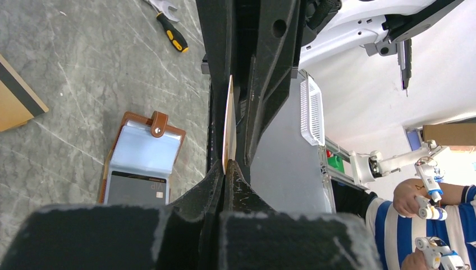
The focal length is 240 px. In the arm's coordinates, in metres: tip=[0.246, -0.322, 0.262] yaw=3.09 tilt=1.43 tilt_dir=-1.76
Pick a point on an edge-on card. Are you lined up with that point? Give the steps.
Edge-on card: at (228, 126)
Spot straight below the gripper: (95, 214)
Offset right in the image: about -0.014 m, ignoring height (the point only appears right of the landing spot because of the viewpoint)
Offset up in the image: about 0.015 m
Image right, in the arm's axes = (cos(yaw), sin(yaw)) = (cos(3.09), sin(3.09)) = (-0.999, 0.052)
Image up, in the arm's axes = (-sin(yaw), cos(yaw)) = (-0.052, -0.999)
Move = offset right * image right + offset up * image up = -0.014 * (-0.999, 0.052) + 0.015 * (-0.052, -0.999) = (0.013, -0.016) m
Target = tip + move = (0.246, -0.322) + (0.013, -0.016) = (0.259, -0.338) m
Distance to move = sqrt(0.013^2 + (-0.016)^2) = 0.021 m
Lined up (within 0.02 m)? 0.021 >= 0.02, so no
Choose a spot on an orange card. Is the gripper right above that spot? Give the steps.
Orange card: at (17, 104)
Spot straight below the gripper: (95, 214)
Offset right in the image: about -0.117 m
Offset up in the image: about 0.105 m
Image right, in the arm's axes = (cos(yaw), sin(yaw)) = (cos(3.09), sin(3.09)) = (-0.999, 0.052)
Image up, in the arm's axes = (-sin(yaw), cos(yaw)) = (-0.052, -0.999)
Move = offset right * image right + offset up * image up = -0.117 * (-0.999, 0.052) + 0.105 * (-0.052, -0.999) = (0.111, -0.111) m
Target = tip + move = (0.246, -0.322) + (0.111, -0.111) = (0.357, -0.433) m
Distance to move = sqrt(0.111^2 + (-0.111)^2) = 0.157 m
Lined up (within 0.02 m)? 0.157 >= 0.02, so no
